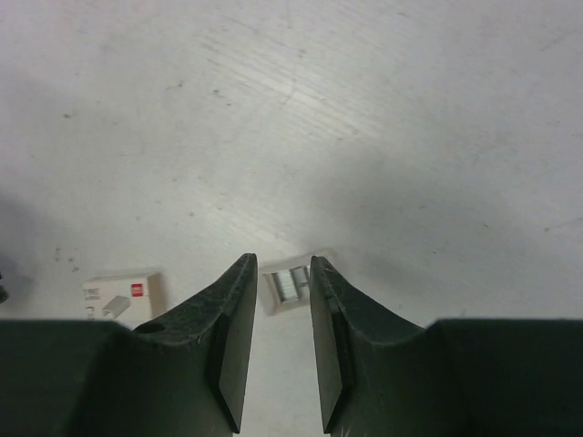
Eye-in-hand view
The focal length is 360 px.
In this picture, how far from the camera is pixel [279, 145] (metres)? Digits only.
0.22
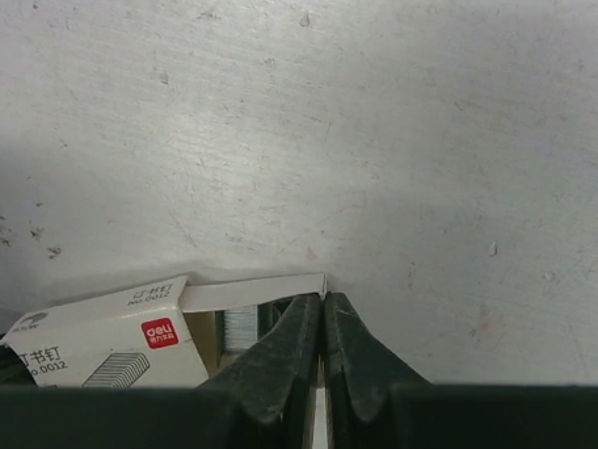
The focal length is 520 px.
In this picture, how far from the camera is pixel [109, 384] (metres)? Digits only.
0.15
